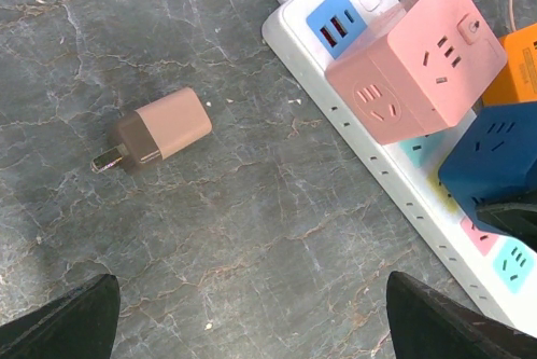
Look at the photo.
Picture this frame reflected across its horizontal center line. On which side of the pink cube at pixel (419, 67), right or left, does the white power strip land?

Right

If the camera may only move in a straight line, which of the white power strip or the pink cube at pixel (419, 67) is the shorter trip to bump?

The pink cube

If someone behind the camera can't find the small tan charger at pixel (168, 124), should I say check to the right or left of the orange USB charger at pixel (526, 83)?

Left

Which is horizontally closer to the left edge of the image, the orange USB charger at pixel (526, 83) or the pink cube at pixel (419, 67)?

The pink cube

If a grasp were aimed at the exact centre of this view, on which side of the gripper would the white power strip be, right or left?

Right

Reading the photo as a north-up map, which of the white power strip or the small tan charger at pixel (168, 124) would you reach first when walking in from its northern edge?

The small tan charger

